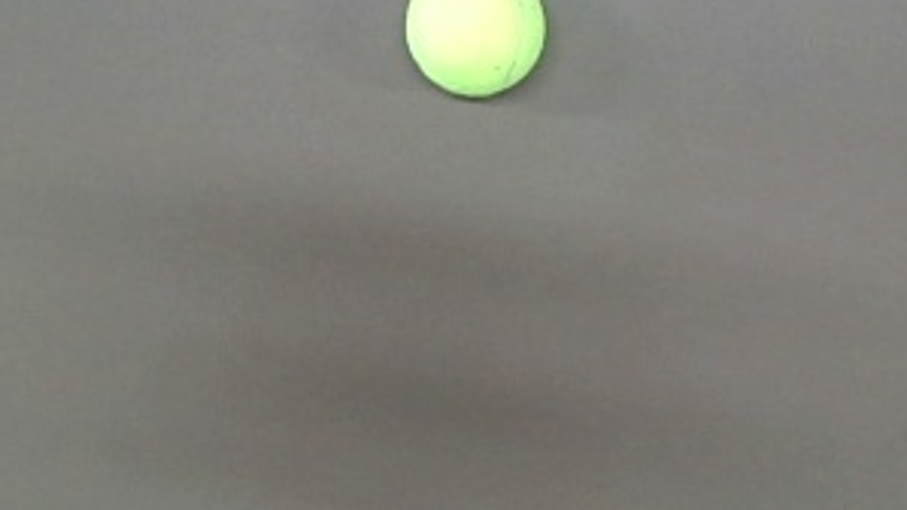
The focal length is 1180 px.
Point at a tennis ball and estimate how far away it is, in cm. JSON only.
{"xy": [477, 22], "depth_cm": 55.4}
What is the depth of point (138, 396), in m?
0.626
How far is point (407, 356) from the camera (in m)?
0.621
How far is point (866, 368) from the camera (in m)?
0.617
